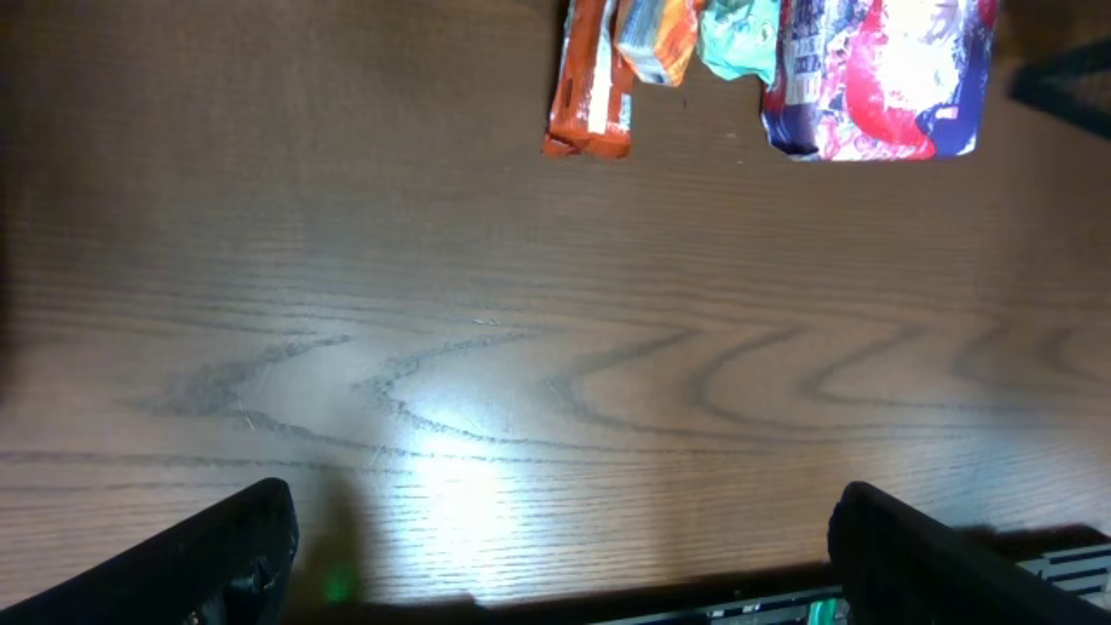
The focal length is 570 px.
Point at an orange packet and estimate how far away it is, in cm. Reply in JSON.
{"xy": [592, 103], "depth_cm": 30.7}
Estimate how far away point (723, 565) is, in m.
0.439
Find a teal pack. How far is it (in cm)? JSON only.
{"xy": [738, 35], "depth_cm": 29.8}
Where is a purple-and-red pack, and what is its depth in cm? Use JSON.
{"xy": [874, 98], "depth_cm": 31.1}
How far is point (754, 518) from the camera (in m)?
0.436
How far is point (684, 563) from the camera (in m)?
0.430
